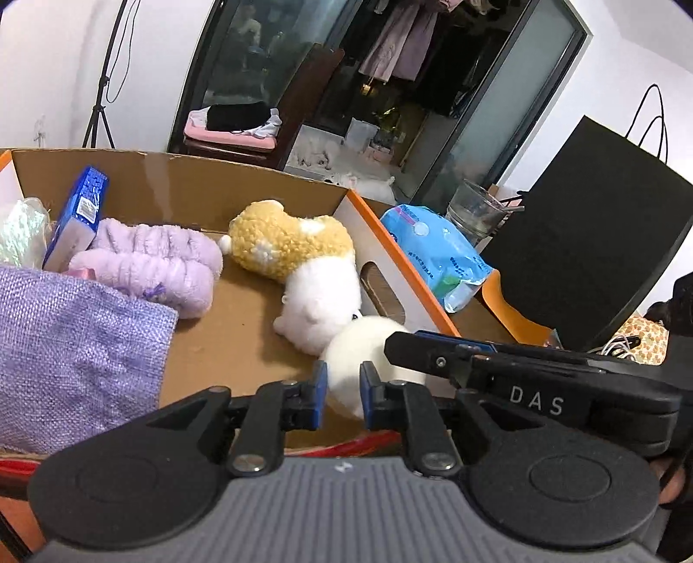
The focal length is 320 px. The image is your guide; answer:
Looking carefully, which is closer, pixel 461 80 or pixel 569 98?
pixel 569 98

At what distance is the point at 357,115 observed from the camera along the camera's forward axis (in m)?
3.14

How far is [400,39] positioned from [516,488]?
3.04 metres

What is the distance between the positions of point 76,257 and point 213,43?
1.57 metres

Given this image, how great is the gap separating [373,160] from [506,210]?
306.3 cm

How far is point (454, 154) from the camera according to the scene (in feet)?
6.71

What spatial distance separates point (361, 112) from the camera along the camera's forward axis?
10.231ft

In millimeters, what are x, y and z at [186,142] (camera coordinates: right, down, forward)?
(-623, -577, 1070)

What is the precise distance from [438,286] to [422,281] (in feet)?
0.37

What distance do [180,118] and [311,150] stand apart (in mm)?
1516

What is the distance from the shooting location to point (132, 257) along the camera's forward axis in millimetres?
162

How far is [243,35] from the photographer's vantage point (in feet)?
3.85

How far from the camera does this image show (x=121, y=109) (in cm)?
107.7

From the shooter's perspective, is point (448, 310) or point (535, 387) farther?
point (448, 310)

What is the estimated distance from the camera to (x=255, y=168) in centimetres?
25.4

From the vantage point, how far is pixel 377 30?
2.20 meters

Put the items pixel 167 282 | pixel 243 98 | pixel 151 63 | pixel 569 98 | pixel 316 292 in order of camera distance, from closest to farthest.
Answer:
pixel 167 282
pixel 316 292
pixel 151 63
pixel 243 98
pixel 569 98

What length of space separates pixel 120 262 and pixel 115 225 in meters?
0.04

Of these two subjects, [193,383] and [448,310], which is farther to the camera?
[448,310]

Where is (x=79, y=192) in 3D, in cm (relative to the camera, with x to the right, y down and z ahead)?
(-18.1, -6.6, 15.8)

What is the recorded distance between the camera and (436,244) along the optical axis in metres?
0.33

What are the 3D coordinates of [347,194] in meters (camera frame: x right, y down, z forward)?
(0.002, -0.090, 0.299)

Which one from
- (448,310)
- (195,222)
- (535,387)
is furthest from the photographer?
(448,310)
